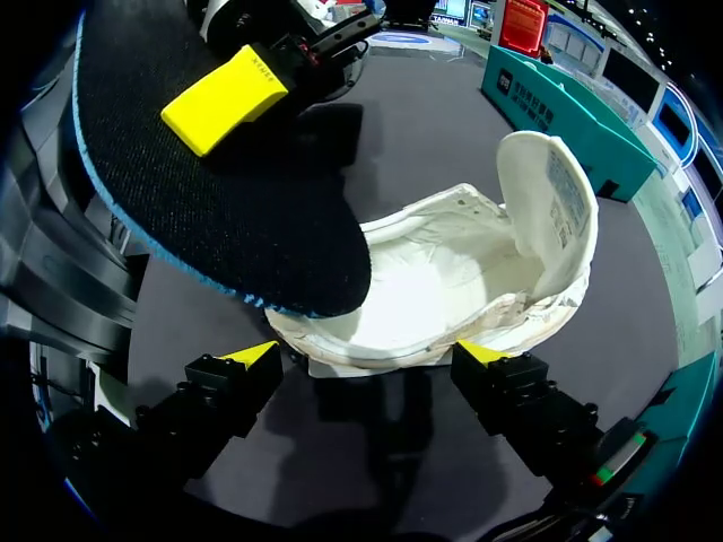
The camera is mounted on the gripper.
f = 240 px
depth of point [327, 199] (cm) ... 10.2
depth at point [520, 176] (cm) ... 9.7
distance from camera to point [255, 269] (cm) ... 6.0
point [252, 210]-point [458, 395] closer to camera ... point [252, 210]
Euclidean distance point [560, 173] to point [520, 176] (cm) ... 3.0
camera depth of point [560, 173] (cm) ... 6.8
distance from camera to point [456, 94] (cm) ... 42.4
